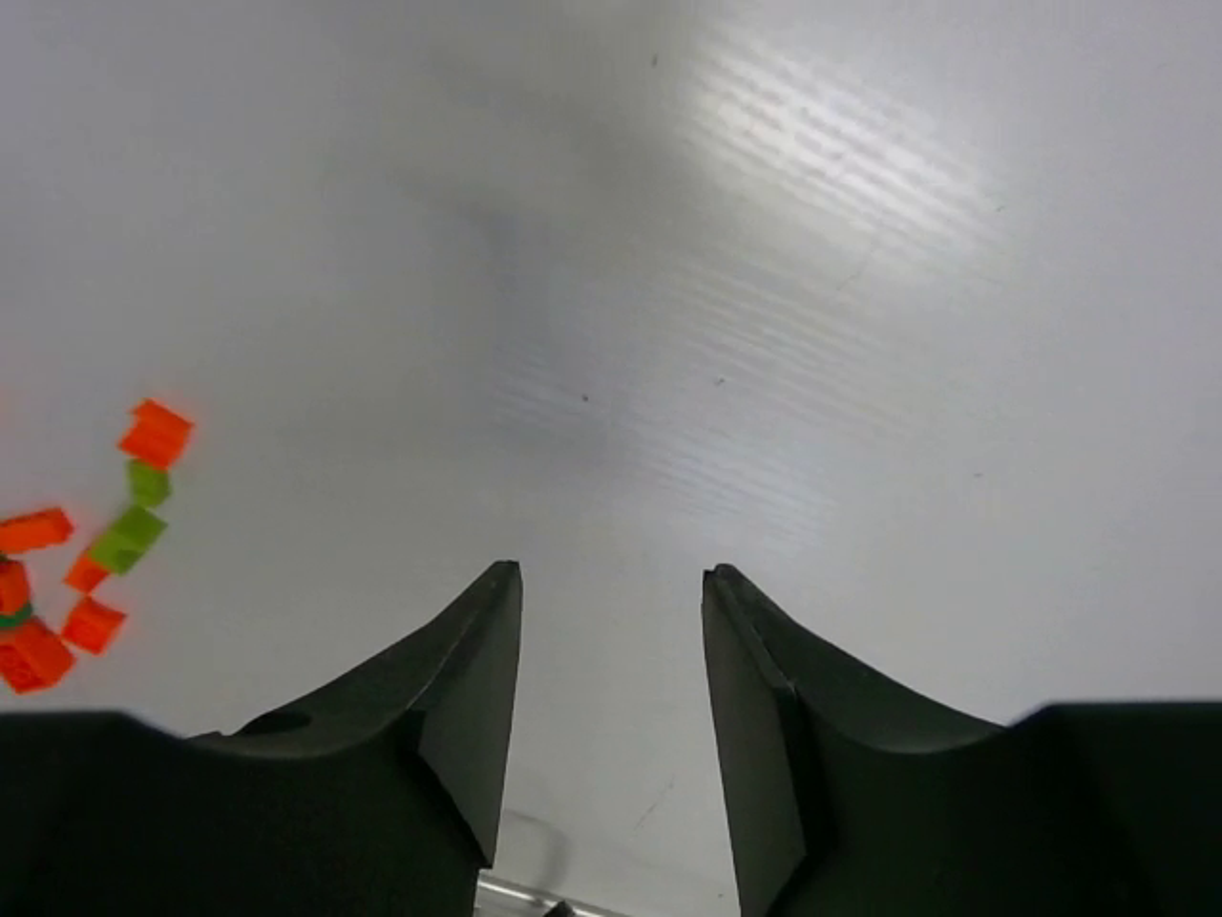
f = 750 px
The real-world width of the orange brick @ (90, 629) is close to 0.016 m.
Along the camera's viewing axis, the orange brick @ (90, 629) is 0.269 m out.
